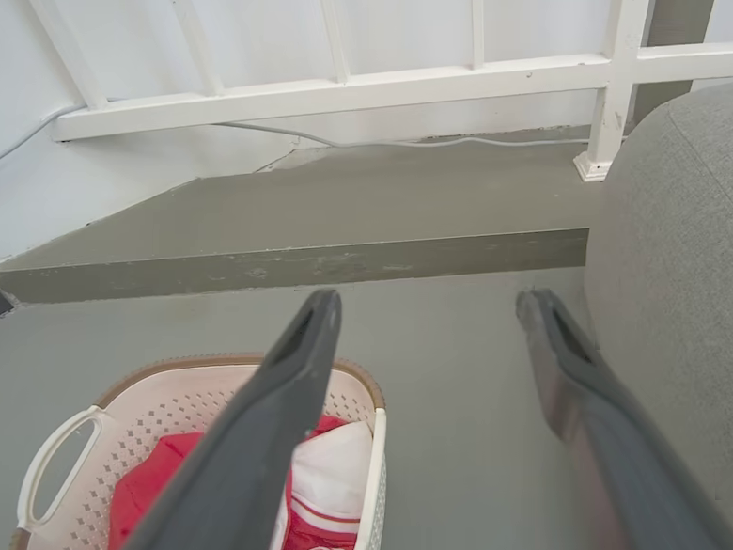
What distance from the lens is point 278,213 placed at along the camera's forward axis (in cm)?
79.3

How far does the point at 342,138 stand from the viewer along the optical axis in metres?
0.970

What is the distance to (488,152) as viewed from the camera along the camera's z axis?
833mm

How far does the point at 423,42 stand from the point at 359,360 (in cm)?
61.4

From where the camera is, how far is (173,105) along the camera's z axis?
71.5 cm

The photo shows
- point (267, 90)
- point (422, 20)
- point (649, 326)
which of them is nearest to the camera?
point (649, 326)

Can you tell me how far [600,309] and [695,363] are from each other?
17.5cm

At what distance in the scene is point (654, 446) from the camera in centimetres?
6.3

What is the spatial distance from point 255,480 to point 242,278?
2.323ft

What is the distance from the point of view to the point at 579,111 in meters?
0.862

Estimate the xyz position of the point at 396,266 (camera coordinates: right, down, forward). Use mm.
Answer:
(47, -13, 703)

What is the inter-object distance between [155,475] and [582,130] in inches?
33.66

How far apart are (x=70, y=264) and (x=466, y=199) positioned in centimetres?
64.6

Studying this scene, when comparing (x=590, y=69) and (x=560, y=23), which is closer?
(x=590, y=69)

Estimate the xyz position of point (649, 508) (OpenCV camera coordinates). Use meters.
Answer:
(0.037, 0.030, 0.056)

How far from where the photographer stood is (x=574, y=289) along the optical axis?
630 millimetres

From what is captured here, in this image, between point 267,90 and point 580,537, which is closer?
point 580,537

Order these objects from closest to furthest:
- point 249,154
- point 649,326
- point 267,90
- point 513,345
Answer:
point 649,326, point 513,345, point 267,90, point 249,154

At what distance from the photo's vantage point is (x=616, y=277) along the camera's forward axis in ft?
1.213

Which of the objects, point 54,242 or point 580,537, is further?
point 54,242

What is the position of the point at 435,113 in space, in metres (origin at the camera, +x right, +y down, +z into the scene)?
(0.141, -0.328, 0.915)

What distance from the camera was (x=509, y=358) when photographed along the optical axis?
0.568 m

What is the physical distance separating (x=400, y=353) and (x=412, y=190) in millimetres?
301
